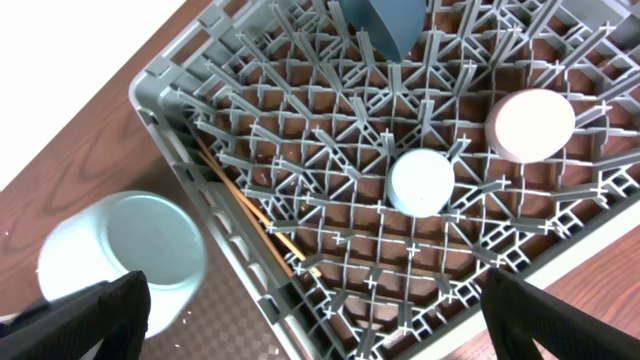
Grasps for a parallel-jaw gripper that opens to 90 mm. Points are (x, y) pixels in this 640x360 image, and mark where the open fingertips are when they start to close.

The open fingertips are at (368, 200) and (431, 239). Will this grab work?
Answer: No

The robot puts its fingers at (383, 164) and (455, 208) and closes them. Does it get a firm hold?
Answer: Yes

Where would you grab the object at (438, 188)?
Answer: [[380, 174], [461, 195]]

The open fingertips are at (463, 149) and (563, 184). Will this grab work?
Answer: No

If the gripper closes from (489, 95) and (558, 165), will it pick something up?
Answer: Yes

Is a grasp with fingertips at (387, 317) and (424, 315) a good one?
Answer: Yes

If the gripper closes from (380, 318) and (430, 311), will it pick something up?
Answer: Yes

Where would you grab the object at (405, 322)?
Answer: [[390, 322], [422, 317]]

